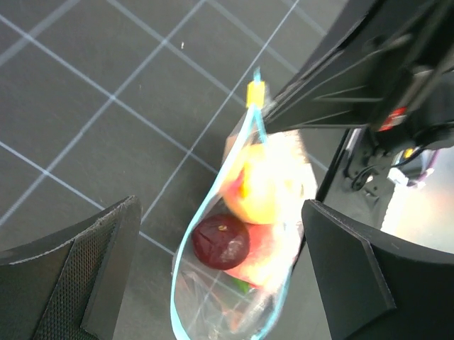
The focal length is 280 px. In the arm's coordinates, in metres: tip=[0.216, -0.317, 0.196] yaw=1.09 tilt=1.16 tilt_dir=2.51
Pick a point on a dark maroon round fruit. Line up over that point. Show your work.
Dark maroon round fruit: at (221, 244)
Spot straight below the gripper: (171, 227)
Gap right in the image ≈ 0.025 m
Gap up in the image ≈ -0.020 m
Image right, in the arm's axes = (cos(yaw), sin(yaw)) = (cos(1.09), sin(1.09)) = (0.462, 0.887)
Image up, in the arm's axes = (-sin(yaw), cos(yaw)) = (-0.887, 0.462)
Move = gap right * image right + gap up * image up = 0.025 * (0.462, 0.887) + (-0.020) * (-0.887, 0.462) = (0.029, 0.013) m
Goal = tip + move = (0.216, -0.317) + (0.029, 0.013) = (0.245, -0.304) m
Distance to move = sqrt(0.029^2 + 0.013^2) = 0.032 m
Lined up before the move (within 0.02 m)? 0.032 >= 0.02, so no
